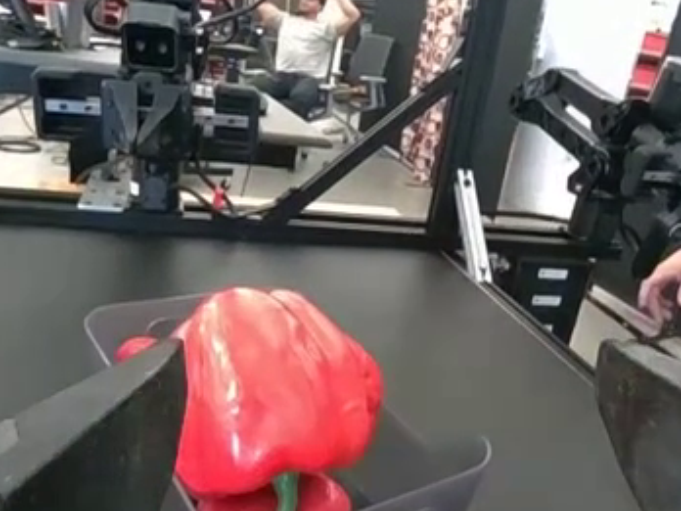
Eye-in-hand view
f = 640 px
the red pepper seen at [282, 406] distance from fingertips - 12.8 centimeters
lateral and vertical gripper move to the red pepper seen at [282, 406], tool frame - left 3.1 centimeters; down 7.5 centimeters
